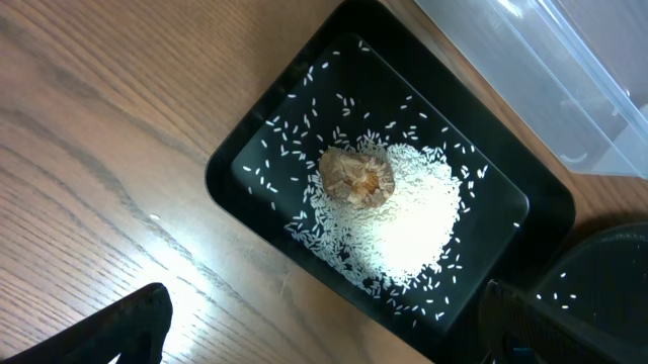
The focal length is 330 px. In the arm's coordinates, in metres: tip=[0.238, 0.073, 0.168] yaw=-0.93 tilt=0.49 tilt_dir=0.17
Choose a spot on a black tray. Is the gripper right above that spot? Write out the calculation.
Black tray: at (381, 70)
Where the gripper would land: (273, 219)
Gap right in the image: about 0.091 m
Gap up in the image: about 0.127 m
Image right, in the arm's axes = (cos(yaw), sin(yaw)) = (cos(-0.93), sin(-0.93)) = (0.598, -0.802)
Image up, in the arm's axes = (-sin(yaw), cos(yaw)) = (0.802, 0.598)
Move = gap right * image right + gap up * image up = 0.091 * (0.598, -0.802) + 0.127 * (0.802, 0.598) = (0.156, 0.003) m
New position = tip + move = (0.238, 0.073) + (0.156, 0.003) = (0.394, 0.076) m
Distance to move = sqrt(0.156^2 + 0.003^2) = 0.156 m
Lined up (within 0.02 m)? 0.156 >= 0.02, so no
